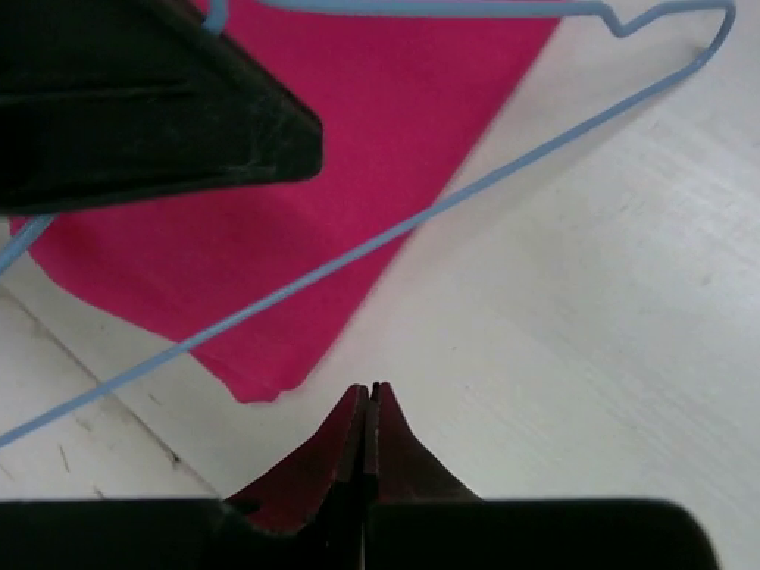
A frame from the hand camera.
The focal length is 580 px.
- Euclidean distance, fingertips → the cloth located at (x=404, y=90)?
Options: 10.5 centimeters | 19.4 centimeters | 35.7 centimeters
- 19.4 centimeters
